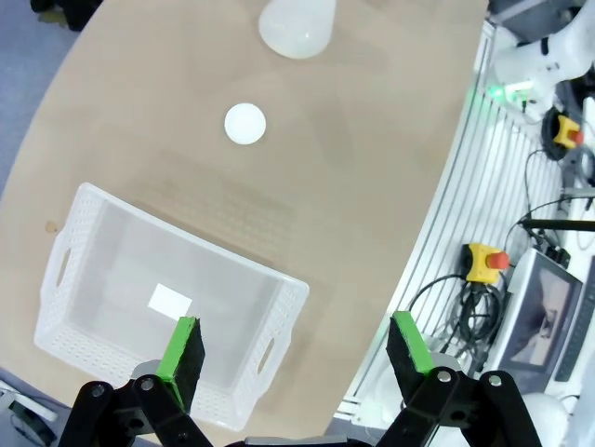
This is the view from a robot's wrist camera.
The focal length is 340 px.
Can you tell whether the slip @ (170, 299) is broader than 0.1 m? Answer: No
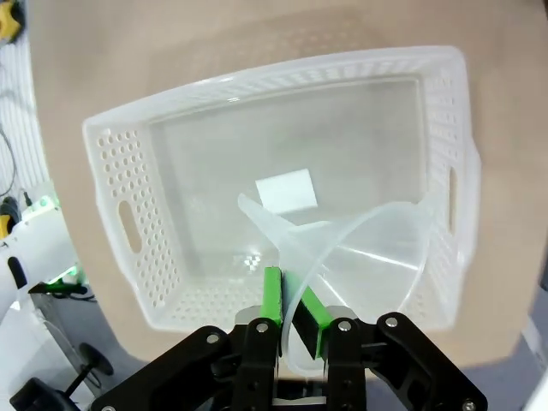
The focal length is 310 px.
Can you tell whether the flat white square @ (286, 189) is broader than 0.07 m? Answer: No
